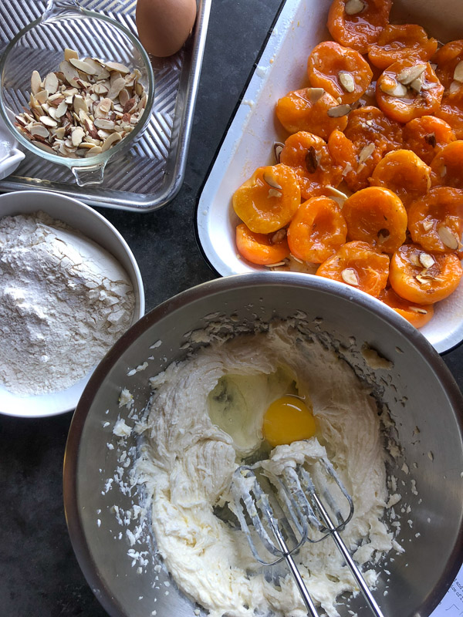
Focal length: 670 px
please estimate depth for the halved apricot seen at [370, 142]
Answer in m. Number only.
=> 0.436
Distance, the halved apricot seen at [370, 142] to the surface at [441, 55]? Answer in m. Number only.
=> 0.074
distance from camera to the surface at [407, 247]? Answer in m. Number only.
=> 0.427
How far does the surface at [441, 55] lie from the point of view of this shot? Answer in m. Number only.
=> 0.438
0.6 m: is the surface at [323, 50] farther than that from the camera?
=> No
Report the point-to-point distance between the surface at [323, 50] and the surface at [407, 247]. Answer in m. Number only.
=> 0.137
